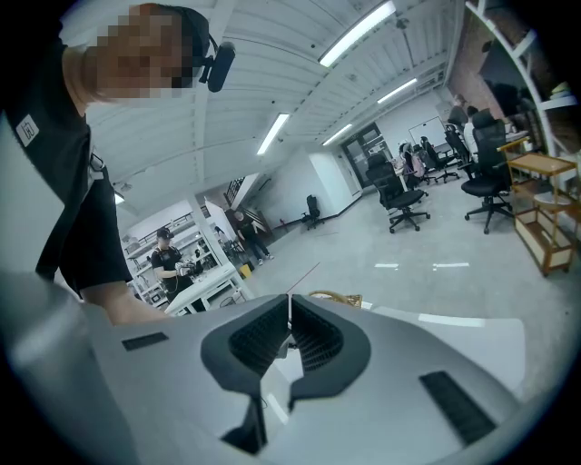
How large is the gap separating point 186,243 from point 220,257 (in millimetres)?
876

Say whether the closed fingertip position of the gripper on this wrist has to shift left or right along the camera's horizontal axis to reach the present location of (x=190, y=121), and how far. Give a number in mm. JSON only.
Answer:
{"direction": "left", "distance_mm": 1500}

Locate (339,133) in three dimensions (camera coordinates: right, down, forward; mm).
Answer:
(1490, -2963, 3610)

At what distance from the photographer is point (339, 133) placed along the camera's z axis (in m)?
3.518

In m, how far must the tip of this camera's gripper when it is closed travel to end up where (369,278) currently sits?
1.524

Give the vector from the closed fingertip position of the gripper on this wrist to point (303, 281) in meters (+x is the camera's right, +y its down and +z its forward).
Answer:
(0.184, 0.701, 1.839)

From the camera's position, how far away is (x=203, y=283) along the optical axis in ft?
3.951

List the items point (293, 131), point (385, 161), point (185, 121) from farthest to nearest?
1. point (293, 131)
2. point (385, 161)
3. point (185, 121)

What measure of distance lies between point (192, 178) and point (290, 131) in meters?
2.794

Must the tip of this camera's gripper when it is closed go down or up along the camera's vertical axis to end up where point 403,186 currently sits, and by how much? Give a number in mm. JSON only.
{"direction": "up", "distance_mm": 816}

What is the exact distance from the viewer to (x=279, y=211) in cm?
557.1

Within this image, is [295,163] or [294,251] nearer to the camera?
[294,251]

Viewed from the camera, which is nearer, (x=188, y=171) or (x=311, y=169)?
(x=188, y=171)

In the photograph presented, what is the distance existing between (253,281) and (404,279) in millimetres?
2679

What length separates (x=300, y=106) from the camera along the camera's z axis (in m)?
2.303

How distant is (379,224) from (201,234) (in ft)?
12.780

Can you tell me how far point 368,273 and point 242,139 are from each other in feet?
10.963

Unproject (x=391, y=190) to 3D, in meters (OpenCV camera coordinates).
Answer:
(1.610, -0.639, 1.883)

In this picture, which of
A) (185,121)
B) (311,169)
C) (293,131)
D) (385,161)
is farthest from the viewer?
(311,169)

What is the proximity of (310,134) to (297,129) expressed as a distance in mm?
793

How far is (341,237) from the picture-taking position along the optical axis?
2728 millimetres

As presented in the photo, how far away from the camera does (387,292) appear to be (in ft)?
3.315

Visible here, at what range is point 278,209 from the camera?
556.5cm

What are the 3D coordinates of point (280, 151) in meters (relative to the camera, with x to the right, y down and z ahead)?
(-0.339, -2.500, 4.008)

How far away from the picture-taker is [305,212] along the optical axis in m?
5.023

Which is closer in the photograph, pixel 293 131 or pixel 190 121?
pixel 190 121

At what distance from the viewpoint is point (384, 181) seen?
6.168 feet
